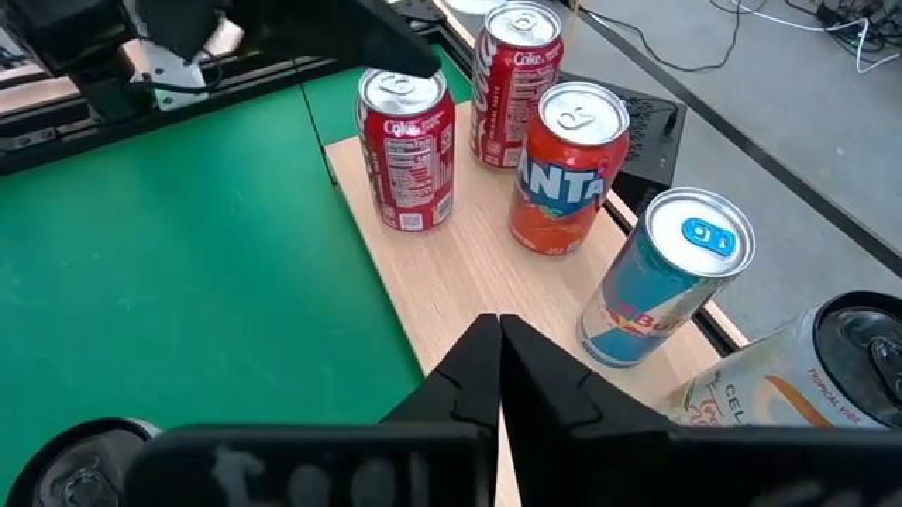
How long would the Fanta can near x=567, y=168 be if I held it up to a ruler?
A) 6.9 cm
B) 23.8 cm
C) 12.8 cm
D) 44.1 cm
C
Would you mind estimating how wide the Fanta can near x=567, y=168 is?
A) 32.5 cm
B) 10.5 cm
C) 18.5 cm
D) 6.0 cm
D
Depth check: which is nearer the camera, the blue can near x=670, y=275 or the Fanta can near x=567, y=168?
A) the blue can
B) the Fanta can
A
